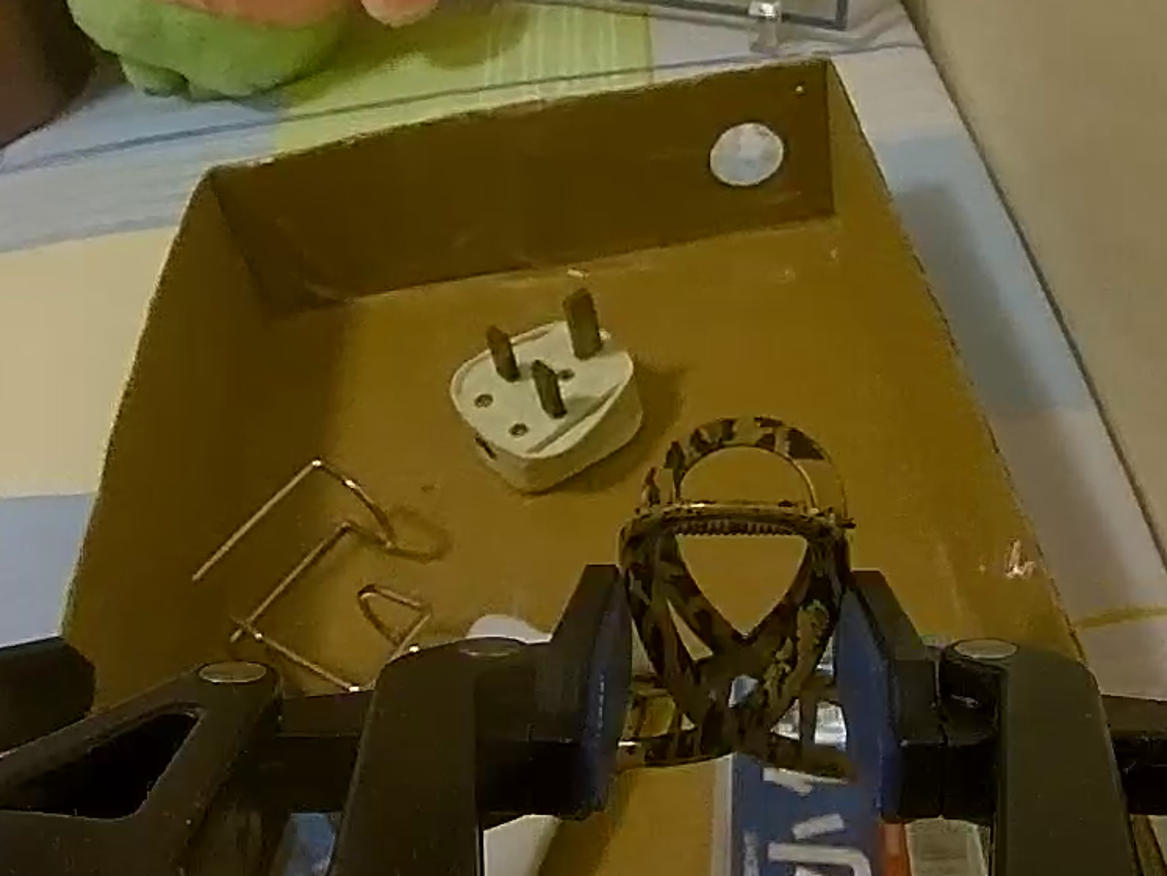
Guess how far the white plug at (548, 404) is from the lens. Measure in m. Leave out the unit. 0.323
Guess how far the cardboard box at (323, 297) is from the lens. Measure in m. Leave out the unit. 0.396
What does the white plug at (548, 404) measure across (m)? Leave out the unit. 0.050
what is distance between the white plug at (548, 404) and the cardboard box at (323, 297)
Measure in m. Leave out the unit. 0.122
